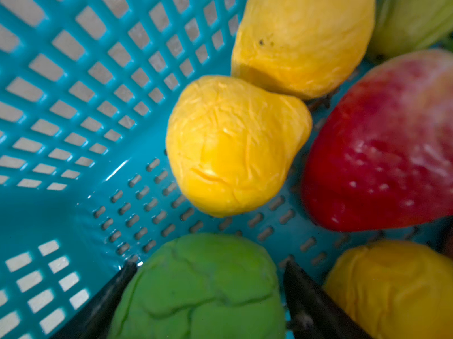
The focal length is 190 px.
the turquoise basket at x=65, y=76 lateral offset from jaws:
Left by 52 millimetres
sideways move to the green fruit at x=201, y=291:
Left by 2 millimetres
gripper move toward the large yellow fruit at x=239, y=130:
Right by 11 millimetres, then up by 69 millimetres, then forward by 0 millimetres
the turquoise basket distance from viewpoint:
70 millimetres
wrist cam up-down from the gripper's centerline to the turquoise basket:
Up by 84 millimetres
